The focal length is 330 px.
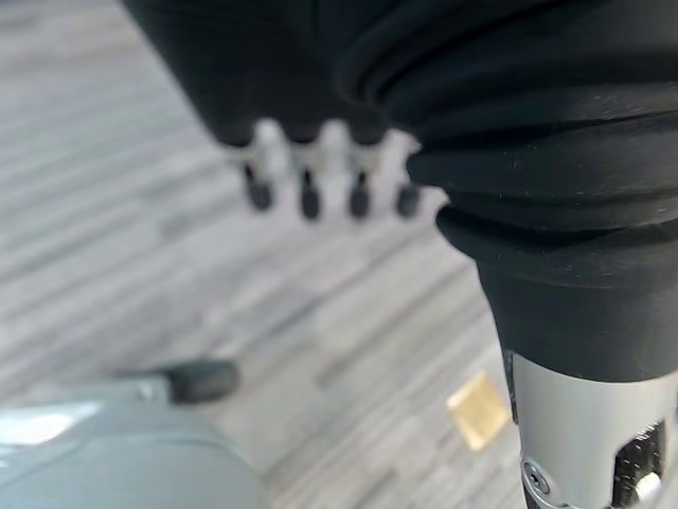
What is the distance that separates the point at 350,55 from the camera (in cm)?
7.4

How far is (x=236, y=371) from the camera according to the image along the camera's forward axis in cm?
55.2

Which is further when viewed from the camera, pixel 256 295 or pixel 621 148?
pixel 256 295

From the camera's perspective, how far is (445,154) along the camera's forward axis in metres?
0.072

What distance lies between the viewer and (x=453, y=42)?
61mm

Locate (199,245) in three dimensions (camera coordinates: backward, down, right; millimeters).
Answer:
(-590, -50, -260)

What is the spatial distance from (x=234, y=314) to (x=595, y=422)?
55.3 centimetres

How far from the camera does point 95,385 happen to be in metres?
0.497

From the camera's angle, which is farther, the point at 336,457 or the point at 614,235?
the point at 336,457

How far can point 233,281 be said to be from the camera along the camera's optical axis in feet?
1.932

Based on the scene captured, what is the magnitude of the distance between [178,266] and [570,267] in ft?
1.983

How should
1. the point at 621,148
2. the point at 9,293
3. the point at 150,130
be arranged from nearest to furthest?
the point at 621,148 < the point at 9,293 < the point at 150,130

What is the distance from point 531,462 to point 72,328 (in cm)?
62.4

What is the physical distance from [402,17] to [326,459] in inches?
24.58

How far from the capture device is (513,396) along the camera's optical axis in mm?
113

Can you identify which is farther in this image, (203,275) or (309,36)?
(203,275)

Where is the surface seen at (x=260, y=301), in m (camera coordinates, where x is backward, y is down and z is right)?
(-0.592, 0.050, -0.154)

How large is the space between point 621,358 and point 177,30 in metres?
0.148

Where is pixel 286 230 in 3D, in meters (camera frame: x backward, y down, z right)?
(-0.639, -0.083, -0.116)

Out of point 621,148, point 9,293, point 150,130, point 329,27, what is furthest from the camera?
point 150,130

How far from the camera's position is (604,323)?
7.5 cm

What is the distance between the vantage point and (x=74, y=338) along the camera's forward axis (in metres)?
0.507

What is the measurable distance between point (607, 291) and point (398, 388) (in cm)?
59.2
